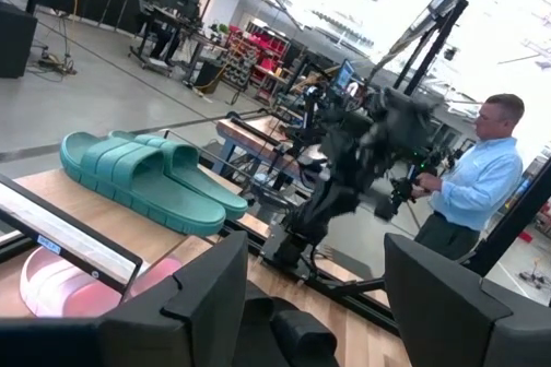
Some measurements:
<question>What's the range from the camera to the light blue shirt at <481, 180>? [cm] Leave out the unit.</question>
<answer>180.5</answer>
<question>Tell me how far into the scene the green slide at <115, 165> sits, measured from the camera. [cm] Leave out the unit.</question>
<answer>46.8</answer>
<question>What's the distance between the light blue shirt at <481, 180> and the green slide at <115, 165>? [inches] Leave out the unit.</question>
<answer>71.2</answer>
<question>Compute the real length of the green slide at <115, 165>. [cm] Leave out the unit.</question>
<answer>25.2</answer>
